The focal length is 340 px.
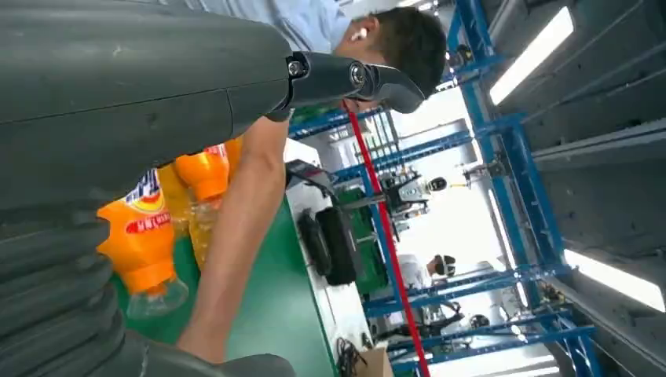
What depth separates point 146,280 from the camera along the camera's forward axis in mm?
342

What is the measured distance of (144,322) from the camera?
15.13 inches

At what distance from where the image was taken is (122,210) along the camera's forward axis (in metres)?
0.320

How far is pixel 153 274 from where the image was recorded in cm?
34.5

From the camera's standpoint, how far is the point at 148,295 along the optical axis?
0.348 meters
